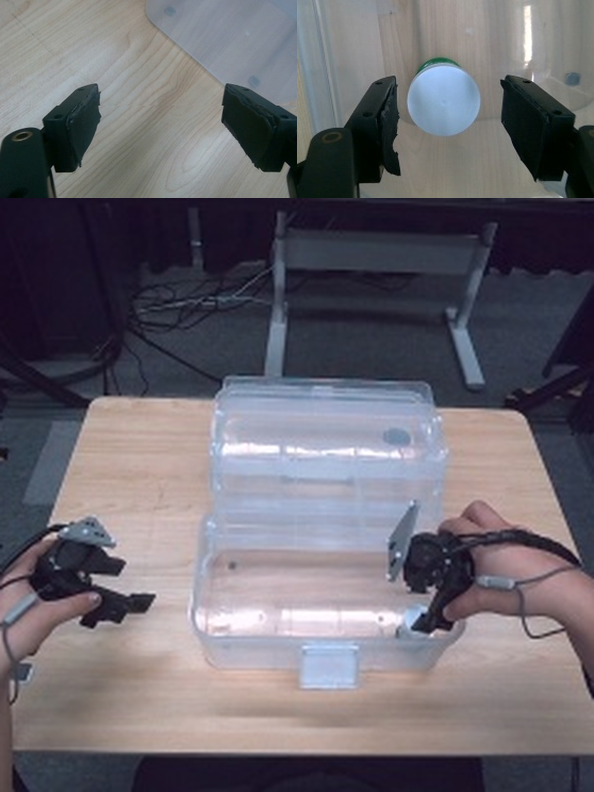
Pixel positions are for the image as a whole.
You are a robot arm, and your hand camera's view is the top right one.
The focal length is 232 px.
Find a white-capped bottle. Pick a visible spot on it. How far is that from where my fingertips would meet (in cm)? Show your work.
Where the fingertips would meet: pixel (448, 90), depth ≈ 11.2 cm
White-capped bottle: pixel (443, 98), depth ≈ 12.5 cm
Ahead = object depth − fingertip depth = 12.5 − 11.2 = 1.3 cm
Right of the fingertips ≈ -0.2 cm
Down from the fingertips ≈ 0.5 cm
Straight-line distance = √(ahead² + right² + down²) = √(1.3² + (-0.2)² + 0.5²) = 1.4 cm
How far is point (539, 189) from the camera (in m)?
0.201
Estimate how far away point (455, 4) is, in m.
0.173
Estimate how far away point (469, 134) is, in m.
0.191
